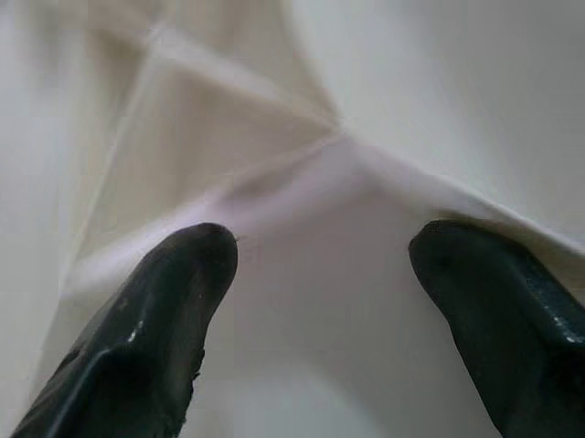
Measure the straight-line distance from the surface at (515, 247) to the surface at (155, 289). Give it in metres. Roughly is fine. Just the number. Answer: 0.07
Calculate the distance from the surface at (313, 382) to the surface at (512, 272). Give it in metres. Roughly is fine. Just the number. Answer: 0.06
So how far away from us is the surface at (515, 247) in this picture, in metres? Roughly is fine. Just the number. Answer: 0.07
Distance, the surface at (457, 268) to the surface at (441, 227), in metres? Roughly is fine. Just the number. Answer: 0.01
